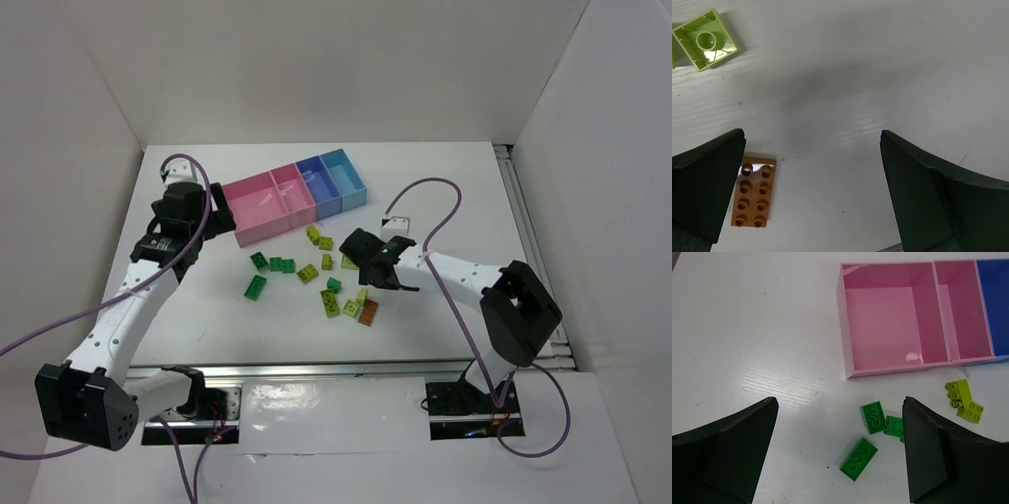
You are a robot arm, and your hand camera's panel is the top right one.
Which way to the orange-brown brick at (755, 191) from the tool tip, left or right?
Left.
